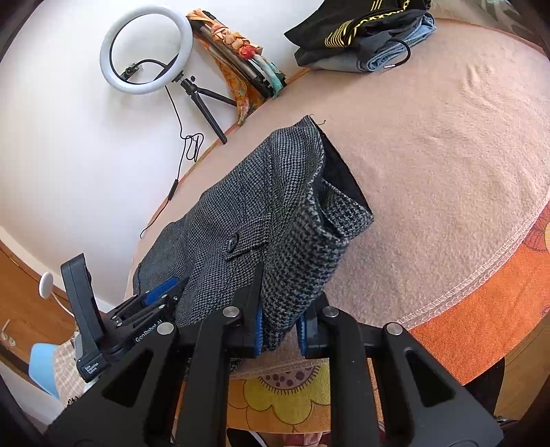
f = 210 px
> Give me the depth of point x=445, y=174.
The z-distance from the camera to point x=445, y=174 is 11.4 cm.
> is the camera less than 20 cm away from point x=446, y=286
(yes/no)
yes
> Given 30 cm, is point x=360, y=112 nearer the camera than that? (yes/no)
yes
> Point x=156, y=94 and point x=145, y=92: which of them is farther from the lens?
From the camera's viewpoint, the farther of point x=156, y=94 and point x=145, y=92 is point x=156, y=94.
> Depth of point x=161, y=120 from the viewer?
Point x=161, y=120 appears at a camera distance of 50.8 cm.
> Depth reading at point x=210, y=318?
The distance between the camera and point x=210, y=318 comes out to 7.2 cm.
